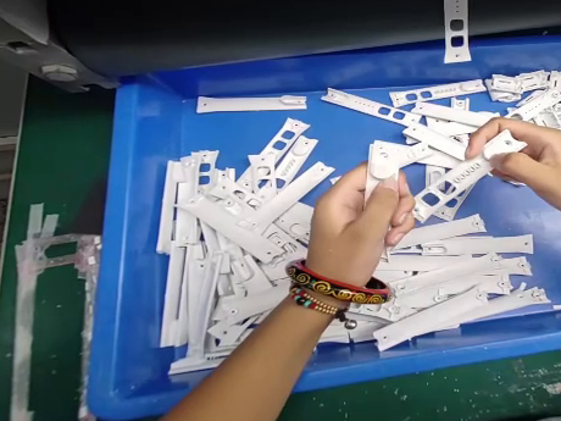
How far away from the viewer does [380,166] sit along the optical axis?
0.786 feet

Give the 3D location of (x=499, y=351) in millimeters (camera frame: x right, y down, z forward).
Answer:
(155, 139, 276)

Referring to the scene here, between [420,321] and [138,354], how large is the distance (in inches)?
8.71

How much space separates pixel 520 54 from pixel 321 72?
235 mm

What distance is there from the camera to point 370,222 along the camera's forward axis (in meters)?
0.23

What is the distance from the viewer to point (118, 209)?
0.38 meters

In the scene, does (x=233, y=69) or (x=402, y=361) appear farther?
(x=233, y=69)

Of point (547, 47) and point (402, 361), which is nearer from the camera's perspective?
point (402, 361)

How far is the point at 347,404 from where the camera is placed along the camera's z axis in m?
0.37

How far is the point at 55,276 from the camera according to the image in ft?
1.55

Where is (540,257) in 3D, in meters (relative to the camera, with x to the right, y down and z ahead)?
(0.251, 0.068, 0.351)

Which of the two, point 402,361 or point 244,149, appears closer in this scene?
point 402,361

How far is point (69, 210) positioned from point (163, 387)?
0.24 m

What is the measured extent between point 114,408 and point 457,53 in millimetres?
423

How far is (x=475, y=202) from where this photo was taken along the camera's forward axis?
404mm

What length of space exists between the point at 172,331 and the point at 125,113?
0.24 meters

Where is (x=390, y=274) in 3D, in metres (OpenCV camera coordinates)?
(0.096, 0.077, 0.360)

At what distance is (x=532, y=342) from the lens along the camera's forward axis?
0.27 metres

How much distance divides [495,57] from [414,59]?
3.79 inches

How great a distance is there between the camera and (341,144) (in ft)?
1.35

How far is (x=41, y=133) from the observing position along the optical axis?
1.680 feet
